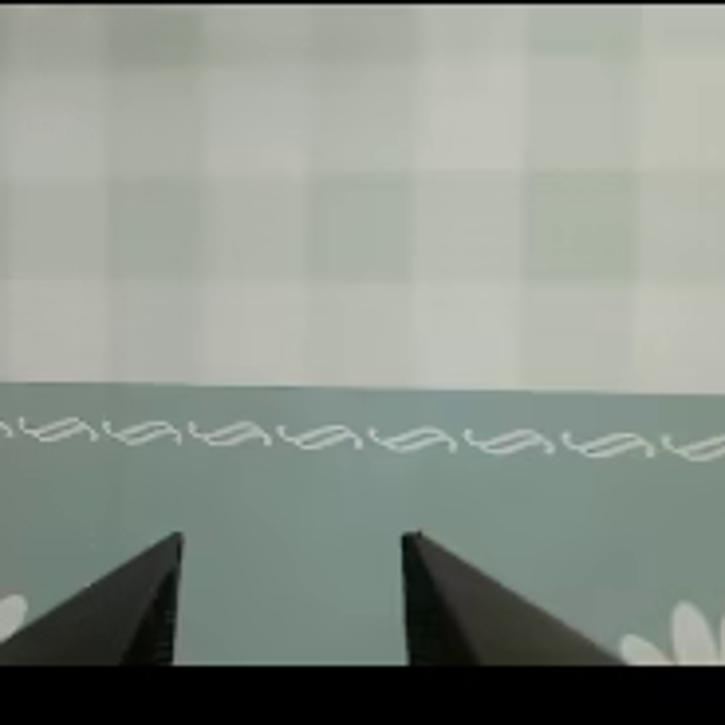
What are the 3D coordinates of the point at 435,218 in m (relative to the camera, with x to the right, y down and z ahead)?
(0.027, -0.054, 0.346)

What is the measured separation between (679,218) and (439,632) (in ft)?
0.731

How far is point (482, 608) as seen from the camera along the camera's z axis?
155mm

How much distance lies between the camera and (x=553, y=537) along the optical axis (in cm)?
34.0

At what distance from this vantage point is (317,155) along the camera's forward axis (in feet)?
1.148

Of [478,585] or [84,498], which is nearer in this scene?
[478,585]

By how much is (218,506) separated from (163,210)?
0.391 feet

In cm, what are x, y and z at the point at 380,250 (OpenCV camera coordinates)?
(0.7, -4.3, 34.7)

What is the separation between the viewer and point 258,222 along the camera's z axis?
351 millimetres

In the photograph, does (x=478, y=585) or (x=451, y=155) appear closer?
(x=478, y=585)

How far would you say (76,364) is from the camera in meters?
0.356

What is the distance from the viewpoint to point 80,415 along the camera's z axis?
0.356 m

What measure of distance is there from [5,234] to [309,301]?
128mm

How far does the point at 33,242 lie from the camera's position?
0.358 meters

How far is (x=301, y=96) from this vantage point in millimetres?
350

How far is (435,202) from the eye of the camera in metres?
0.346

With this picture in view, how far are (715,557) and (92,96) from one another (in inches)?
11.56

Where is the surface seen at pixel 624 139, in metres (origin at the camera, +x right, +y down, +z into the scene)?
(0.095, -0.081, 0.340)

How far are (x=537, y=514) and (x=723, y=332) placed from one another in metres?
0.092

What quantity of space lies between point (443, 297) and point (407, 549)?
0.556 feet
